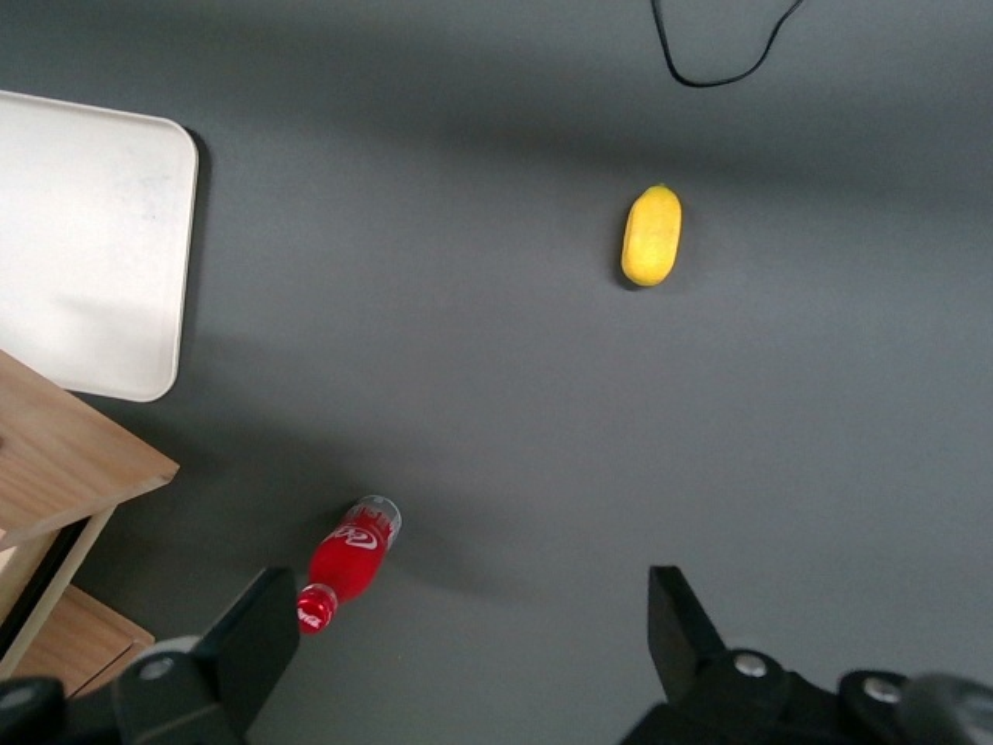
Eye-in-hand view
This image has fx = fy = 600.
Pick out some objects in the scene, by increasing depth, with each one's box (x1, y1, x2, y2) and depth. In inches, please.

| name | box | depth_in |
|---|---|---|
| red soda bottle | [298, 495, 402, 633] | 18.7 |
| yellow mango | [621, 185, 681, 287] | 20.3 |
| white tray | [0, 92, 197, 400] | 22.2 |

